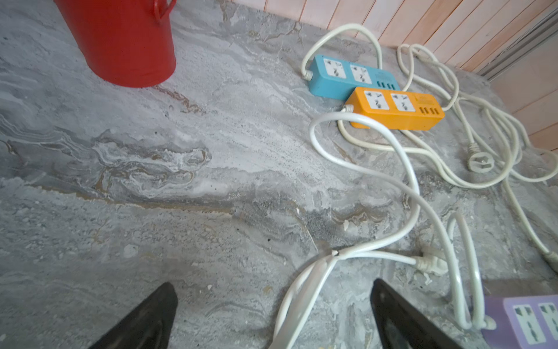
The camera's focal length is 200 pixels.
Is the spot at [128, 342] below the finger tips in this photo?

Yes

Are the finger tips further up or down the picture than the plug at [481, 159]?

Down

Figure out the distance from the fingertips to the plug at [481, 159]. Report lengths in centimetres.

44.2 centimetres

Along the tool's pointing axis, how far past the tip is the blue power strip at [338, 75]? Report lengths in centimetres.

26.5 centimetres

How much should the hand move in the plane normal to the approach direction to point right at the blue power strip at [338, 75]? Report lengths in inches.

Right by 3.8 inches, up by 3.3 inches

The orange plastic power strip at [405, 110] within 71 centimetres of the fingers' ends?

Yes

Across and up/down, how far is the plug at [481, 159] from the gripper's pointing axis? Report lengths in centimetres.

Right by 36.0 centimetres, down by 3.6 centimetres

